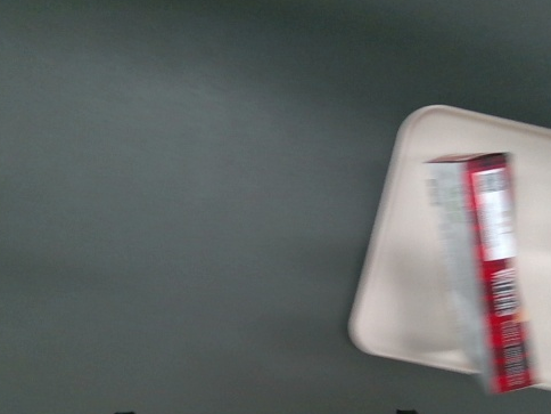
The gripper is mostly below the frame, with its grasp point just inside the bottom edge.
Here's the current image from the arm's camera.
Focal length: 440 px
<question>Fingers closer to the tray near (401, 306) or the red cookie box near (498, 272)? Reply in plain English.</question>
<answer>The nearer one: the red cookie box.</answer>
